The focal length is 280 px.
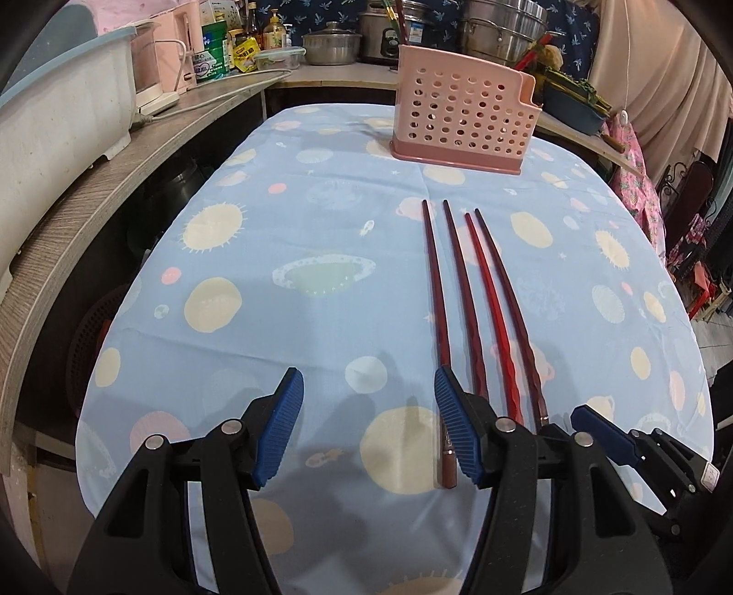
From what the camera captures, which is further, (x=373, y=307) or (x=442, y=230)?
(x=442, y=230)

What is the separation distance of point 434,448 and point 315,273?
14.1cm

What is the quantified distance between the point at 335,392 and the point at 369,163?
258 millimetres

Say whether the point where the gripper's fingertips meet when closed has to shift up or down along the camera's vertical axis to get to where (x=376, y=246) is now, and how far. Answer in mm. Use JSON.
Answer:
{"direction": "up", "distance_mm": 75}

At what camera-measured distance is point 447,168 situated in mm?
306

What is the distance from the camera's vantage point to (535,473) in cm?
5.2

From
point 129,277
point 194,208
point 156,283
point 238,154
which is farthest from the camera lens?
point 129,277

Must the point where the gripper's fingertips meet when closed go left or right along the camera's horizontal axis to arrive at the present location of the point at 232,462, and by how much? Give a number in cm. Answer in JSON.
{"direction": "left", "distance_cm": 3.6}

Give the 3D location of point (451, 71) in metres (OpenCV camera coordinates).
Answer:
(0.089, -0.240, 0.219)

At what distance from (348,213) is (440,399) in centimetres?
18.3

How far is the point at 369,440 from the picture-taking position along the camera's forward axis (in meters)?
0.14

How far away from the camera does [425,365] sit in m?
0.17

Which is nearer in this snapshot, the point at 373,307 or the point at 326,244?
the point at 373,307

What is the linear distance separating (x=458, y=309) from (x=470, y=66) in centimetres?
26.0

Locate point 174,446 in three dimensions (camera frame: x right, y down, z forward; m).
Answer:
(-0.064, 0.049, 0.067)

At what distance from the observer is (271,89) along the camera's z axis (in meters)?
0.52

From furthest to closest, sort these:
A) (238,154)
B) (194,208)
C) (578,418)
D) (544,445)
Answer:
(238,154)
(194,208)
(578,418)
(544,445)

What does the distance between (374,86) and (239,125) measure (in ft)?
1.02

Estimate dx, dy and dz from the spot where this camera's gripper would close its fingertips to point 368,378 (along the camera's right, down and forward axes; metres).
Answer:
(0.001, 0.013, 0.029)

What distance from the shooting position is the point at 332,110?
1.410 ft

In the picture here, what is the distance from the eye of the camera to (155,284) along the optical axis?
0.19 m

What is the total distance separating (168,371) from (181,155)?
46.8 centimetres

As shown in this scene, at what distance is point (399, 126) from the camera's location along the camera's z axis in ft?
0.95

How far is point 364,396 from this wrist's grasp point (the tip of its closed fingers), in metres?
0.03

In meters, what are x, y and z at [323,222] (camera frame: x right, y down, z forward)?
(-0.038, -0.064, 0.236)

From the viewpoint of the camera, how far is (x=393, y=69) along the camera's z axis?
61.6 cm

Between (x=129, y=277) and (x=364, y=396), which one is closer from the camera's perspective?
(x=364, y=396)
